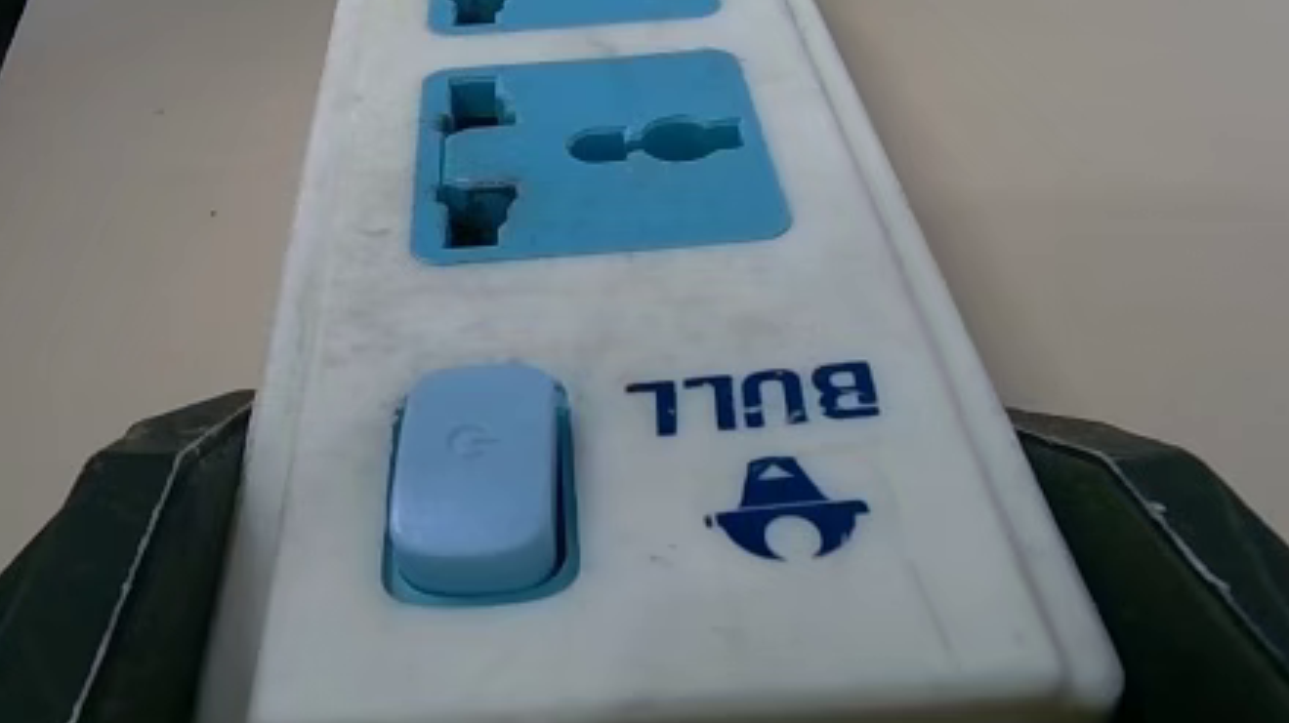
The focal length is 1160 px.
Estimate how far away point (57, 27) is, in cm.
23.5
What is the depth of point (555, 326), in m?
0.09
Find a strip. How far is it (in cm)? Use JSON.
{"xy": [602, 206], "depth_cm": 9.8}
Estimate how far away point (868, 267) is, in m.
0.09
